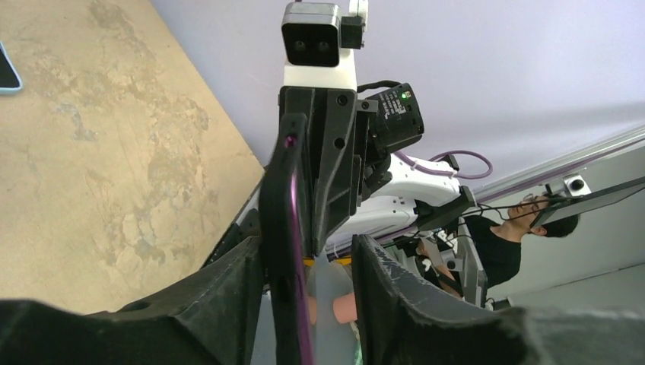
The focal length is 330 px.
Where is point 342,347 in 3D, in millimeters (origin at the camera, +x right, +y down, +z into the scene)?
(37, 396, 794)

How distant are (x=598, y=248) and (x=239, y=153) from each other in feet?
10.098

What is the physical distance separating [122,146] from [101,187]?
81 millimetres

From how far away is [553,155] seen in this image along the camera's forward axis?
73.9cm

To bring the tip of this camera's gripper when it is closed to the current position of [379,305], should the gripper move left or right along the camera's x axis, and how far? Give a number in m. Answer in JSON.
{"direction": "right", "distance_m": 0.021}

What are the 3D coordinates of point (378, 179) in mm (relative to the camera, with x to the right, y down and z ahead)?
(62, -7, 400)

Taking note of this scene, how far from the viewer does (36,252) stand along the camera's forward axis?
0.329 metres

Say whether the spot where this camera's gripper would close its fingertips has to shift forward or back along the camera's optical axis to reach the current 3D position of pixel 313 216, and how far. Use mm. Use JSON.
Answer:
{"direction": "forward", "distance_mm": 56}

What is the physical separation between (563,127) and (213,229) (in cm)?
75.7

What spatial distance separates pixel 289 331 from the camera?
5.05 inches

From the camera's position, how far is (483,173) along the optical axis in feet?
2.571

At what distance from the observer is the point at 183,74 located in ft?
2.209

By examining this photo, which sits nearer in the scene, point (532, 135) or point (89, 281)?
point (89, 281)

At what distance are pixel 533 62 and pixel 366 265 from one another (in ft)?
2.392

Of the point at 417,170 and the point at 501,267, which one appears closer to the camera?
the point at 417,170

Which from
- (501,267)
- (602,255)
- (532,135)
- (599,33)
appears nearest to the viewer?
(599,33)

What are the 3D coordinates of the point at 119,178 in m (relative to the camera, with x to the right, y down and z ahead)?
(-0.286, -0.010, 0.445)

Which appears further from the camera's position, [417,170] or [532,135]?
[532,135]

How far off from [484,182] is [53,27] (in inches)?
33.91

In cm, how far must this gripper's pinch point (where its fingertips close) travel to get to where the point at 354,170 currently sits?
12.3

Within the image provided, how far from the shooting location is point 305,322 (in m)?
0.131

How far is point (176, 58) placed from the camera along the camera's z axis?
2.207 feet

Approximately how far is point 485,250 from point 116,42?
1650mm

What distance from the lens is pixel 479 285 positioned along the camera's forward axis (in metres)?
0.717

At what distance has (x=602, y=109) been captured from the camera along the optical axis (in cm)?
67.8

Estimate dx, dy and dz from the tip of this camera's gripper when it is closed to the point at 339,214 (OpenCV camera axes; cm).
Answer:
(1.7, -0.2, 11.1)

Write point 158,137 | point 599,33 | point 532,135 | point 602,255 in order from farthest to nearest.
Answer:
point 602,255 > point 532,135 > point 599,33 > point 158,137
